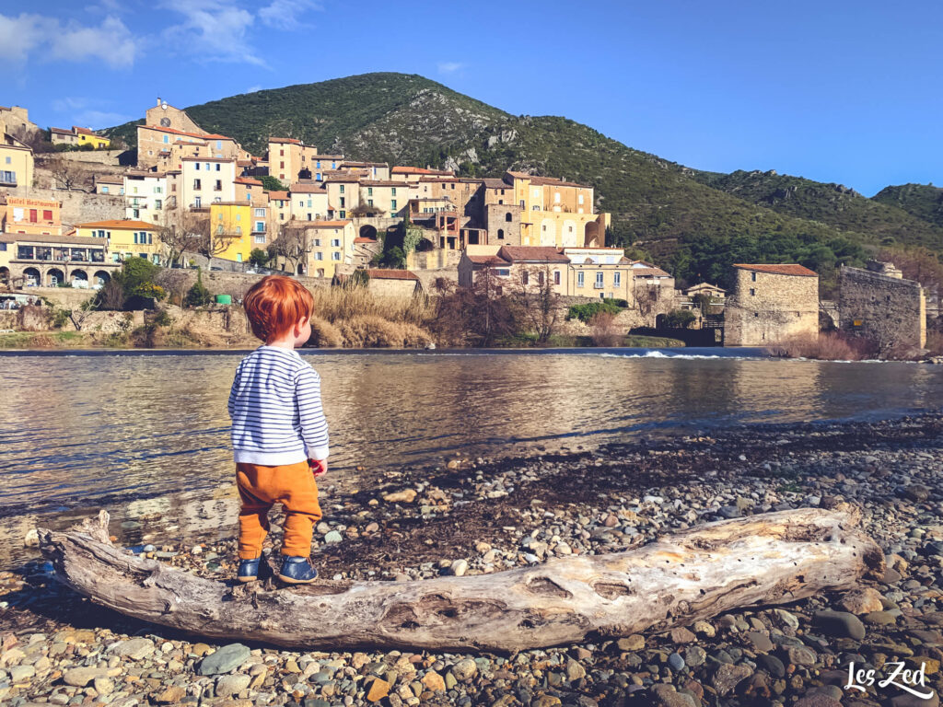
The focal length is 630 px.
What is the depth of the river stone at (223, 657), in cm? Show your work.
Edge pixels: (197, 673), (249, 648)
Actual size ≈ 30.0 cm
Apparent size = sqrt((249 - 197)^2 + (673 - 648)^2) = 58 px
Depth = focal length * actual size / apparent size = 630 * 30.0 / 58 = 325.9 cm
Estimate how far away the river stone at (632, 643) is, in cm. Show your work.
Edge pixels: (616, 644), (645, 642)
Actual size ≈ 16.2 cm
Apparent size = sqrt((645 - 616)^2 + (644 - 642)^2) = 29 px
Depth = focal length * actual size / apparent size = 630 * 16.2 / 29 = 351.9 cm
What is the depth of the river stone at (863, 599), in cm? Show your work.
Edge pixels: (838, 604), (881, 595)
Actual size ≈ 26.7 cm
Apparent size = sqrt((881 - 838)^2 + (604 - 595)^2) = 44 px
Depth = focal length * actual size / apparent size = 630 * 26.7 / 44 = 382.3 cm
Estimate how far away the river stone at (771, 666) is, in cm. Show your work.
Edge pixels: (757, 656), (785, 675)
Actual size ≈ 17.4 cm
Apparent size = sqrt((785 - 757)^2 + (675 - 656)^2) = 34 px
Depth = focal length * actual size / apparent size = 630 * 17.4 / 34 = 322.4 cm
